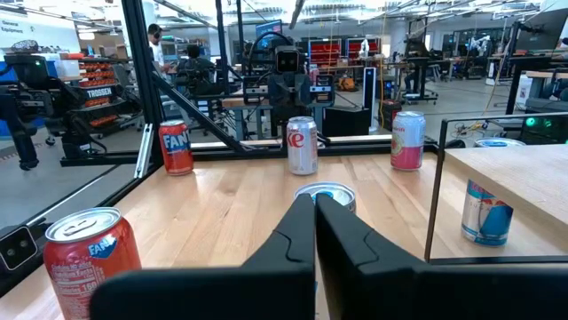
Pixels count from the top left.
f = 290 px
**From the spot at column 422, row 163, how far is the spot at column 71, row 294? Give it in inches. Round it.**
about 26 in

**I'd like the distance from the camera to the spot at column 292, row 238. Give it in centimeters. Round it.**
about 7 cm

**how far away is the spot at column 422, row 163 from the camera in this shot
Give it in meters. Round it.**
about 0.67 m

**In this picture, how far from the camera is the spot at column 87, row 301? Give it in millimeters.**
about 229 mm

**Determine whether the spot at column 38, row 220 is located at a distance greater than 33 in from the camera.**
no

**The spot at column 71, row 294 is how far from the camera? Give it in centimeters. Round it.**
about 23 cm

